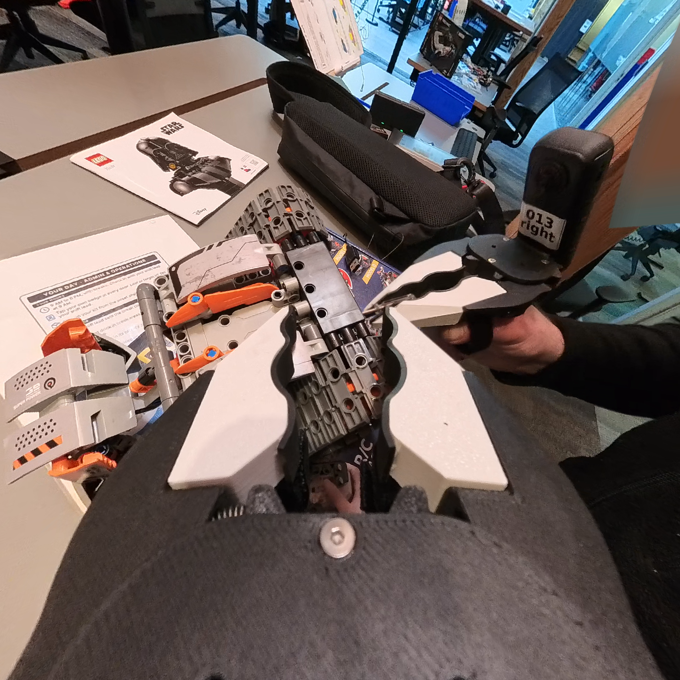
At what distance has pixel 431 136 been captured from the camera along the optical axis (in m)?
1.32

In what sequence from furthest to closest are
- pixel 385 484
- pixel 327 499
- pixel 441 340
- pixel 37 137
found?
1. pixel 37 137
2. pixel 441 340
3. pixel 327 499
4. pixel 385 484

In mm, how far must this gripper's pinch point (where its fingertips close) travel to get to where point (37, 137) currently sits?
507

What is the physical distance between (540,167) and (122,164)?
48.5cm

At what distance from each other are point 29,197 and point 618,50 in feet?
22.50

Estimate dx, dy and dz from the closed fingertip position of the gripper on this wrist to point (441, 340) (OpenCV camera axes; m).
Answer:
(0.085, 0.016, 0.090)

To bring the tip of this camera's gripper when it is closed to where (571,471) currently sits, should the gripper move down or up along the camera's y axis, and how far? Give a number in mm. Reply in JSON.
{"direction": "down", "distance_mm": 139}

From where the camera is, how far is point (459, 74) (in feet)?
8.12

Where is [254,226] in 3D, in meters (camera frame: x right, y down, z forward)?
(-0.054, -0.072, 0.179)

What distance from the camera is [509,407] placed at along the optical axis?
166.1 cm

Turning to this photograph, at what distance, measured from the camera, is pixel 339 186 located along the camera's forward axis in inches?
16.75

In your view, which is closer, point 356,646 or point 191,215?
point 356,646

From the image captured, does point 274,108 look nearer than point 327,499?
No

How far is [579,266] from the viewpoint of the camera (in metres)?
0.74

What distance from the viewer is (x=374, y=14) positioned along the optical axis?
4.30 m

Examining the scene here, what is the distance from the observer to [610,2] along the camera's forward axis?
12.649 feet

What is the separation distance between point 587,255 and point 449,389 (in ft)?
2.92

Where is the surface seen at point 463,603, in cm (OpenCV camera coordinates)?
(1.8, 3.9, 4.2)

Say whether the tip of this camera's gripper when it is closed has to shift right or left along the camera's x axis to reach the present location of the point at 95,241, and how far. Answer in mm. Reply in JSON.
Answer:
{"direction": "left", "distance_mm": 275}

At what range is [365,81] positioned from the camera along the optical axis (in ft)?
4.58

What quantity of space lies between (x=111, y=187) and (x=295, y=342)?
0.41 metres

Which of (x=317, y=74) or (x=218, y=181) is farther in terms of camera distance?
(x=317, y=74)

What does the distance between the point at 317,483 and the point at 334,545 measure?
0.17 meters

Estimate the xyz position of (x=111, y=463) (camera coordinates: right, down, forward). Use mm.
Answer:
(-120, 65, 150)

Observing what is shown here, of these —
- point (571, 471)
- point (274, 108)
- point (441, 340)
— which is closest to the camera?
point (441, 340)

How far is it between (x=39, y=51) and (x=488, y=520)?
311.1 cm

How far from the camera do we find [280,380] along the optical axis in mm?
100
